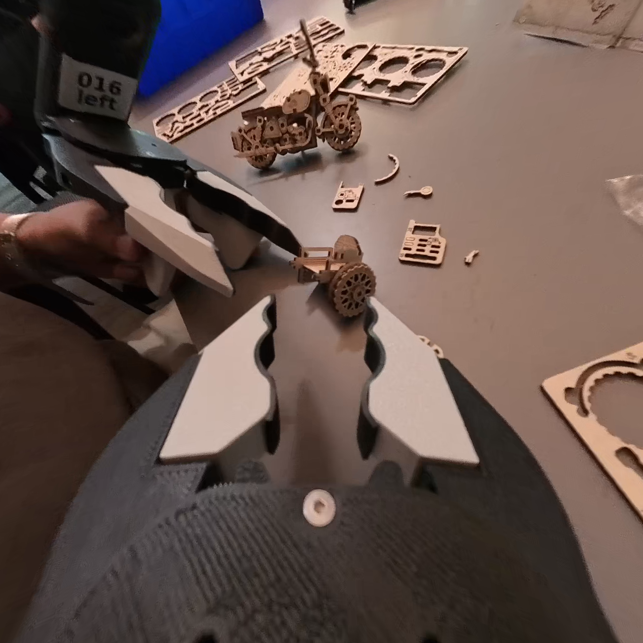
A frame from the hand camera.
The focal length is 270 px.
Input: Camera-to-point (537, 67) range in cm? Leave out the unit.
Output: 25
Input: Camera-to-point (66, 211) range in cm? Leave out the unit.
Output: 19
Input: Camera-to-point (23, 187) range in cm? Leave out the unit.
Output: 94
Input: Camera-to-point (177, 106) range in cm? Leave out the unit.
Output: 42
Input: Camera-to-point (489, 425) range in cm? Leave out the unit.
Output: 7
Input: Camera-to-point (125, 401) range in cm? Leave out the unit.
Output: 21
